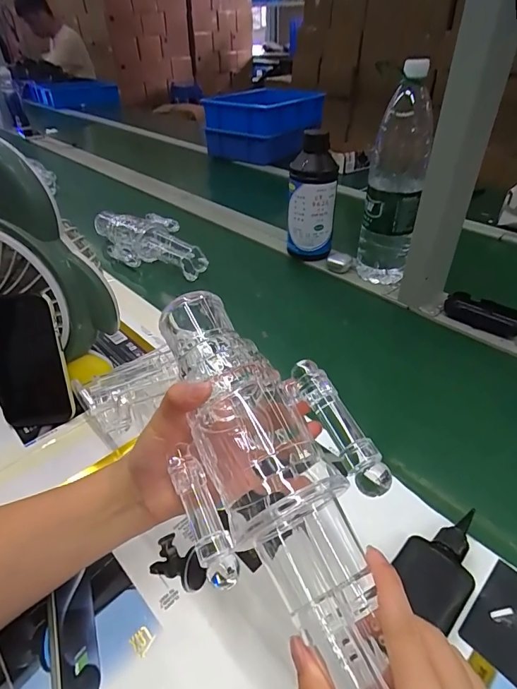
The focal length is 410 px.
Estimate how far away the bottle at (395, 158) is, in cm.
66.0
